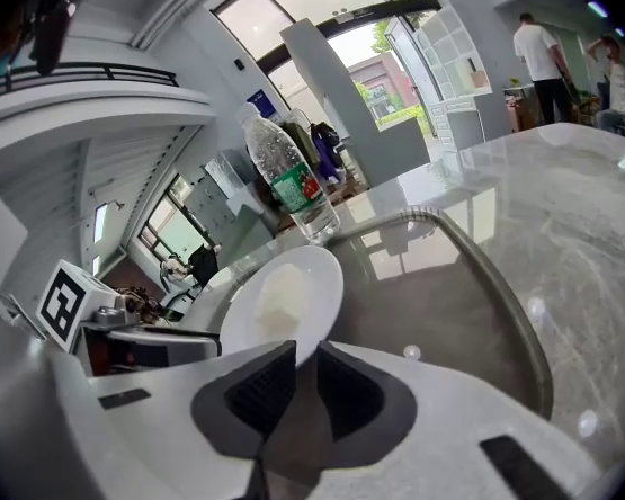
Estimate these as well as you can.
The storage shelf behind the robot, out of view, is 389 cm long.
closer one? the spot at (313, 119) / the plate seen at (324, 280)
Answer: plate seen at (324, 280)
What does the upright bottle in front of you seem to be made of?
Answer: Clear plastic
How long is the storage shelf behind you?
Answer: 389 cm
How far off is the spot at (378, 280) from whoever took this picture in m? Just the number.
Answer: 0.157
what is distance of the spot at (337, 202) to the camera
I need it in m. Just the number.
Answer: 2.059
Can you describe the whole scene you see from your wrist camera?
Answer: My two dark gripper fingers point at a glossy, marbled grey tabletop holding a tray, a white dish with a pale item on it, and a clear bottle with a green label. Behind the table is a bright indoor space with large windows, an open door to the outside, and a raised level with a black railing. A couple of people are in the background at the upper right.
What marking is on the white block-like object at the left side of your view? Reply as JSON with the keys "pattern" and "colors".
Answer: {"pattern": "square fiducial-style marker", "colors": ["black", "white"]}
